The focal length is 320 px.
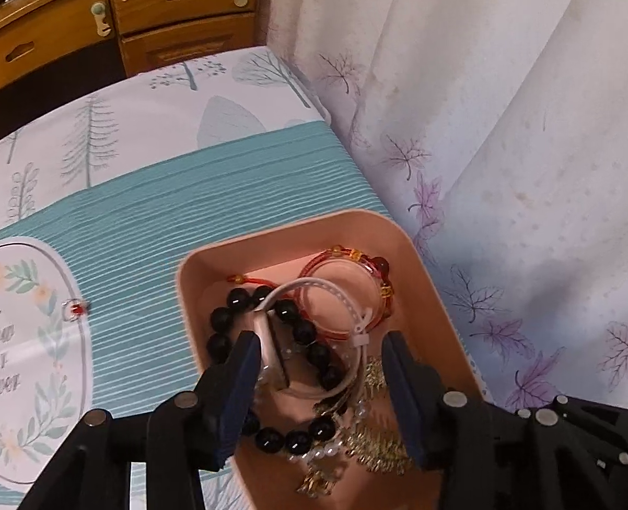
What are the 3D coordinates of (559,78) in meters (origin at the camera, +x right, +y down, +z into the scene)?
(0.175, -0.126, 0.152)

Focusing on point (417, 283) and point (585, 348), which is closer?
point (417, 283)

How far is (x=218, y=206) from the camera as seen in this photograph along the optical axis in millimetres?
227

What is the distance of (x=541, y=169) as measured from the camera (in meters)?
0.20

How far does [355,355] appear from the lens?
0.17 meters

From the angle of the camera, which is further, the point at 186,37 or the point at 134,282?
the point at 186,37

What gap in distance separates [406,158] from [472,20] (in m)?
0.25

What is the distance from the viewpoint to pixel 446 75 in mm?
307

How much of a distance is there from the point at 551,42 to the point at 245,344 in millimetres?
274

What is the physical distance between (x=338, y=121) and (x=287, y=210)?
0.37 meters

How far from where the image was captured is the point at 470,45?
0.803 feet

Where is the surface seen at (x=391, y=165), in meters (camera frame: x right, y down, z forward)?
(0.119, -0.138, 0.472)

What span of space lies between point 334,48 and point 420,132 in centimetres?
22.1

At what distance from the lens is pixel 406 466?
14.4 cm

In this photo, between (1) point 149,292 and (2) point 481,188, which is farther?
(2) point 481,188

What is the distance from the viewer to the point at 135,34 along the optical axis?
52.9 centimetres

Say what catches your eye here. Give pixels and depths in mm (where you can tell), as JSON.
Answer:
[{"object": "tablecloth", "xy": [132, 142], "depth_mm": 243}, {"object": "tray", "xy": [428, 288], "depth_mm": 172}, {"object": "curtain", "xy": [566, 158], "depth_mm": 175}, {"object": "cord bracelet", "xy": [331, 257]}, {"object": "bead bracelet", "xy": [289, 437]}]

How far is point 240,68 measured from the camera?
12.05 inches
